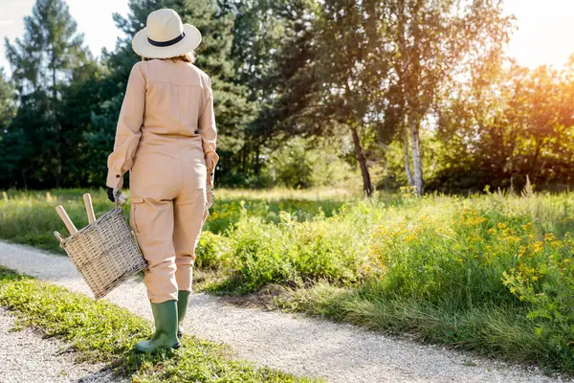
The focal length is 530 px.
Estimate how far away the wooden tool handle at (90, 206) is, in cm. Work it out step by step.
Endpoints: (86, 193), (92, 222)
Real size ≈ 22.5 cm
Apparent size = sqrt((92 - 86)^2 + (222 - 193)^2) = 30 px
Depth = focal length * real size / apparent size = 530 * 22.5 / 30 = 397.5 cm
